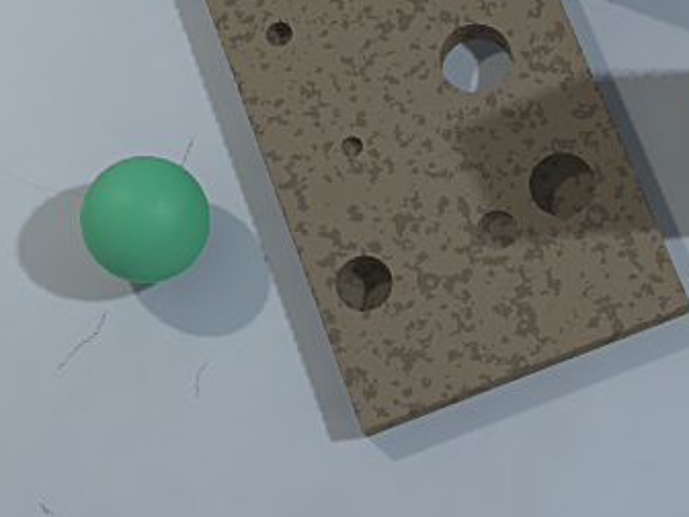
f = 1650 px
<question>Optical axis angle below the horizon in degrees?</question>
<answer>74</answer>
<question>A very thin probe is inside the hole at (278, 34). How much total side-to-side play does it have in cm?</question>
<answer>0.9</answer>
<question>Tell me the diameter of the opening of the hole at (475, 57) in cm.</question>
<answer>2.4</answer>
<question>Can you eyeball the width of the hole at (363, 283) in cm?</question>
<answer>1.8</answer>
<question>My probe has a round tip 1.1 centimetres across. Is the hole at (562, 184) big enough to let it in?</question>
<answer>yes</answer>
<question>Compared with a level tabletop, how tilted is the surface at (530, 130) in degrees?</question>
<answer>0</answer>
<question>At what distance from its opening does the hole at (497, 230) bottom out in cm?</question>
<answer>0.3</answer>
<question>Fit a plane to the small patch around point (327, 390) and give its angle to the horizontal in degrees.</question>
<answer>0</answer>
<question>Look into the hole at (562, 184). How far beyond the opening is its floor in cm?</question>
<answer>0.9</answer>
